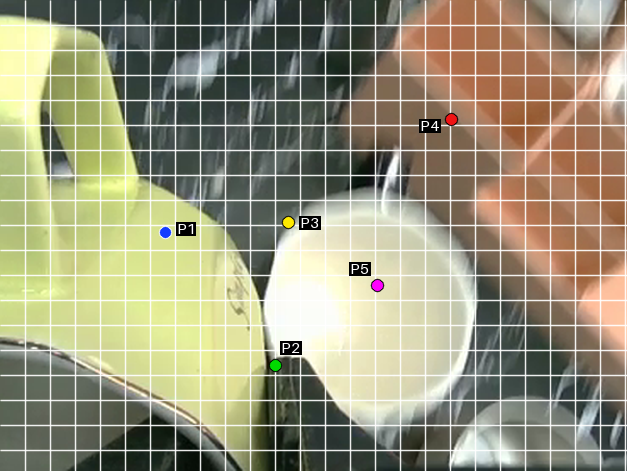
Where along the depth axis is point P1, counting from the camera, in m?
0.137 metres
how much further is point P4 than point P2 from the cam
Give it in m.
0.190 metres
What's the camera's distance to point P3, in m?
0.368 metres
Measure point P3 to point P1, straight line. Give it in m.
0.232 metres
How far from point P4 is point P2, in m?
0.219 metres
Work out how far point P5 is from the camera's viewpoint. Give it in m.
0.252 metres
